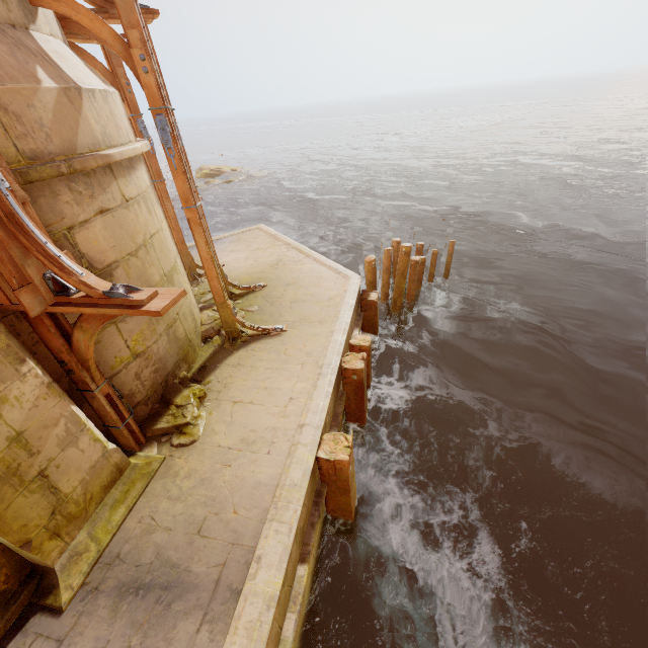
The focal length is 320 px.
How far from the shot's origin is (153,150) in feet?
22.6

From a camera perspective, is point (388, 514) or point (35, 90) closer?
point (35, 90)

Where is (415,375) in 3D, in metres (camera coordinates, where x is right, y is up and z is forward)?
(2.37, -1.32, 8.37)

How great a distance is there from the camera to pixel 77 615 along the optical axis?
295cm

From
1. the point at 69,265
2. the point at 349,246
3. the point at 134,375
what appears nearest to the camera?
the point at 69,265

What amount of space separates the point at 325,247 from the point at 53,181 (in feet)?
44.1

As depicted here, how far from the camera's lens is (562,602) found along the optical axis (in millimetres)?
4508

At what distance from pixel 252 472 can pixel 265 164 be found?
4411 centimetres

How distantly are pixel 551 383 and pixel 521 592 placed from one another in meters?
4.70

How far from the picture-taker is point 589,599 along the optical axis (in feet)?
14.8

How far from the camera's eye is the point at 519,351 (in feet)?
28.6

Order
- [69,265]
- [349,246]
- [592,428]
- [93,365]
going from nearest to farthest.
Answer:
[69,265], [93,365], [592,428], [349,246]

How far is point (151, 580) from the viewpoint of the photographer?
3.11 m

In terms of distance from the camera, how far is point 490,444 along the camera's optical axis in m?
6.57

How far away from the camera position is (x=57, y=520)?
10.3ft

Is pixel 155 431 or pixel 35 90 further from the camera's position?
pixel 155 431

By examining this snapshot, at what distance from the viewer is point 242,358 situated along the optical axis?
18.9ft

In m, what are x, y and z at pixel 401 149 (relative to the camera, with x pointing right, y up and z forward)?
(9.77, 22.03, 40.88)

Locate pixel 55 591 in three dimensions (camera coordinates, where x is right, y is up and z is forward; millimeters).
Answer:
(-2536, -2527, 3057)

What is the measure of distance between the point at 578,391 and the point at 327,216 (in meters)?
16.5

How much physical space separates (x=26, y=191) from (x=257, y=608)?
14.3 feet

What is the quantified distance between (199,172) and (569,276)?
31660 millimetres
